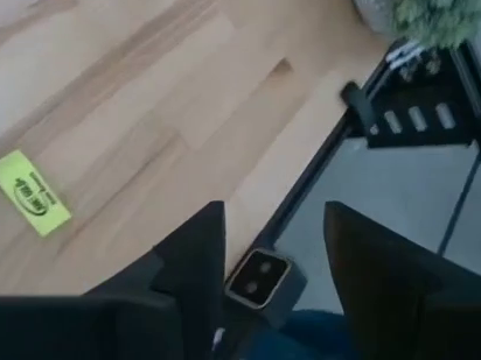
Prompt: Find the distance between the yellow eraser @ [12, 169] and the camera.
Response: 21.0 cm

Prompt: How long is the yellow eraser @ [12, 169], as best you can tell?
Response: 4.8 cm

